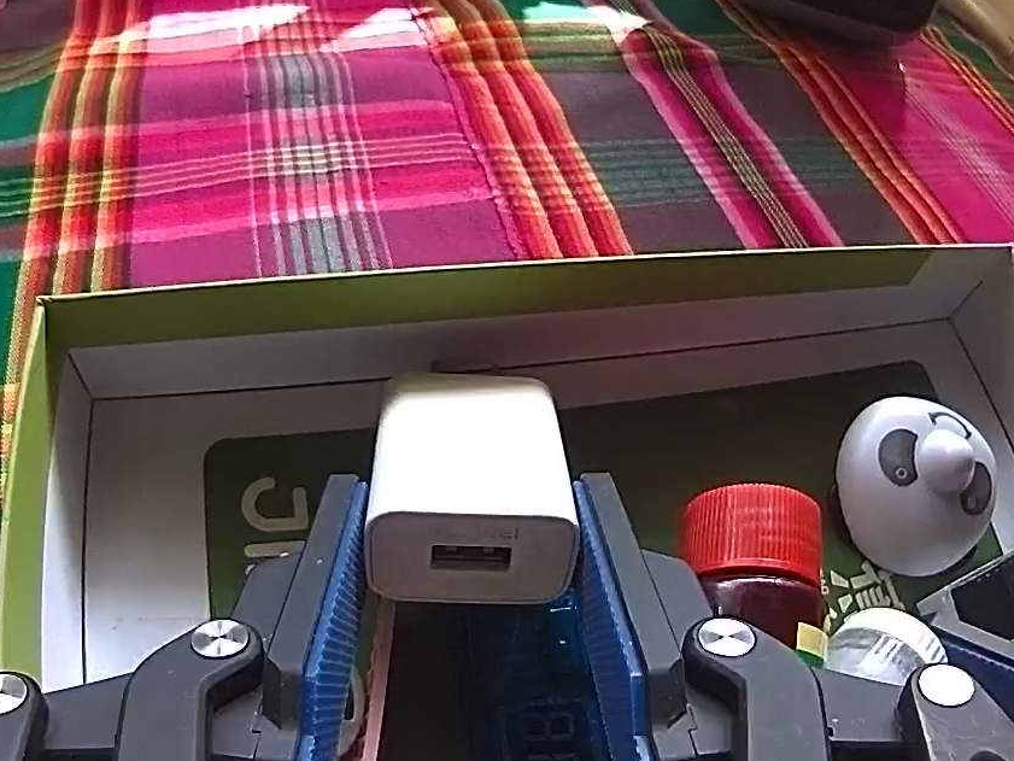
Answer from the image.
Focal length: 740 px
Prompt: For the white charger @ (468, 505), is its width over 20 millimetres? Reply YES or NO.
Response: YES

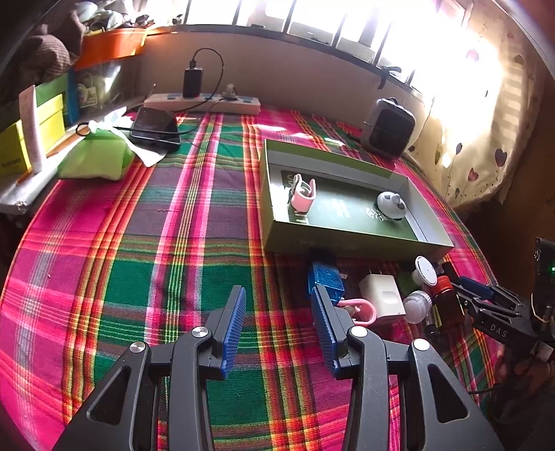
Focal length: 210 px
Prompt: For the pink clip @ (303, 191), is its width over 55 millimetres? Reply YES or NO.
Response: NO

